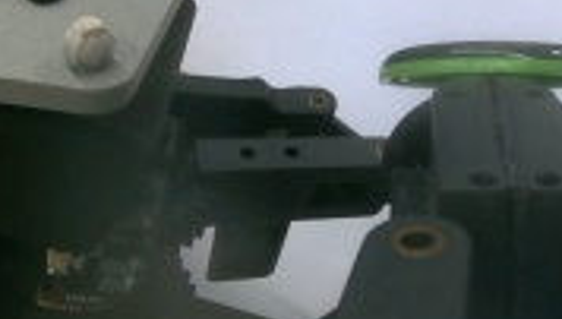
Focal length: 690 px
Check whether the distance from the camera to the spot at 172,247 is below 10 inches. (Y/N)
Y.

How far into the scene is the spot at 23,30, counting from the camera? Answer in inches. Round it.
4 inches.

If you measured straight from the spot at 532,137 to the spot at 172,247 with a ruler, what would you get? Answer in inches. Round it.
3 inches.

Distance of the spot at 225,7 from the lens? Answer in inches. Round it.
15 inches.

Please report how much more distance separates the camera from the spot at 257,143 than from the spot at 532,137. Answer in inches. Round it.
3 inches.

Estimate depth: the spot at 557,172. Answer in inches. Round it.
3 inches.

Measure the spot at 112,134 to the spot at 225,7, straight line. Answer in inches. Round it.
11 inches.

